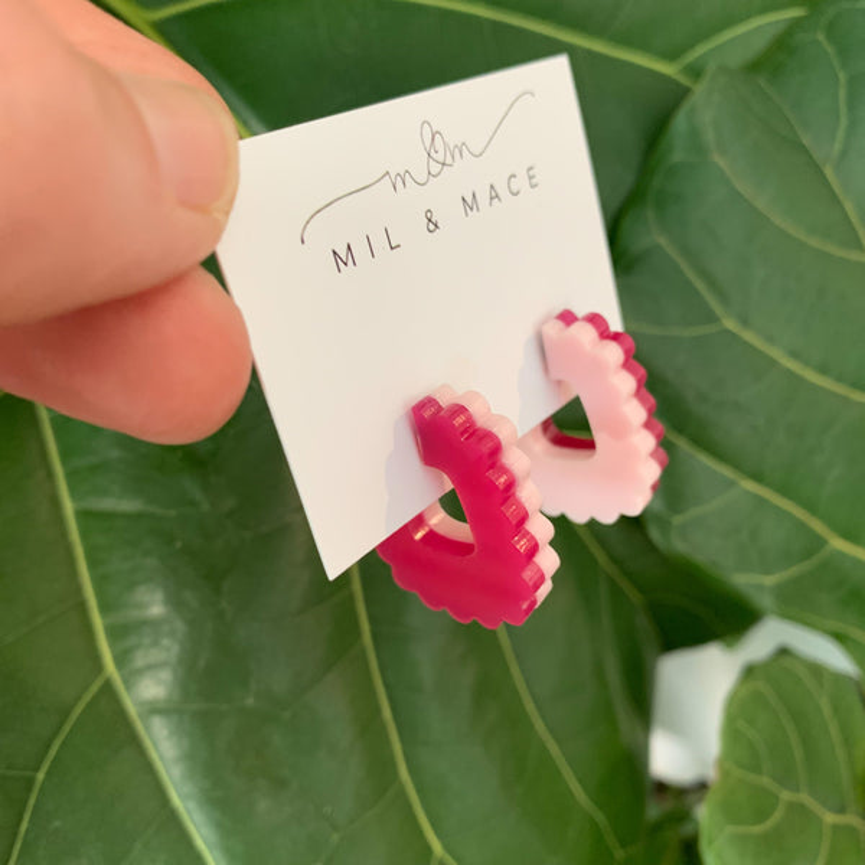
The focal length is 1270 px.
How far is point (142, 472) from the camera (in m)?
0.17
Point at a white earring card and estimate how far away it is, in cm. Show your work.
Pixel: (413, 277)
Edges: (300, 493), (525, 65)
Size in pixels = √((525 - 300)² + (493 - 65)²) = 484 px
Actual size ≈ 5.9 cm
Depth = focal length × actual size / size in pixels = 1270 × 5.9 / 484 = 15.5 cm
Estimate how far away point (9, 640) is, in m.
0.16
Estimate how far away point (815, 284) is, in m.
0.21
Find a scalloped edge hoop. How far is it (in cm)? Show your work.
Pixel: (611, 421)
Edges: (590, 313), (603, 522)
Size in pixels = √((603 - 590)² + (522 - 313)²) = 209 px
Actual size ≈ 2.8 cm
Depth = focal length × actual size / size in pixels = 1270 × 2.8 / 209 = 17.0 cm
